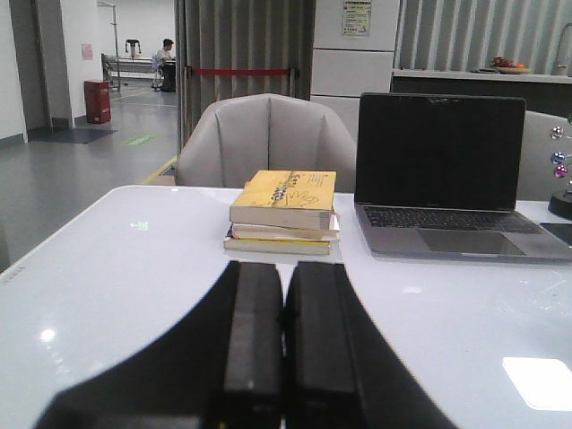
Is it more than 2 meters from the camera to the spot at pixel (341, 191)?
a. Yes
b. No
b
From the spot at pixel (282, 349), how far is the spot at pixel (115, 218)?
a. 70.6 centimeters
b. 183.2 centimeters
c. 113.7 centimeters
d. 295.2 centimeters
a
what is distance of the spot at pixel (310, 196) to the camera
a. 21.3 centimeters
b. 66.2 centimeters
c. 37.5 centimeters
b
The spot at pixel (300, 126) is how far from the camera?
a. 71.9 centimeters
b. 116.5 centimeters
b
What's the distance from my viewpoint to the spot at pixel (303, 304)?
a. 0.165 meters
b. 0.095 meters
b
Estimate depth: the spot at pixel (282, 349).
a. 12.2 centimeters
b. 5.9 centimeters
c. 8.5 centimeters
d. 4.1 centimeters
c
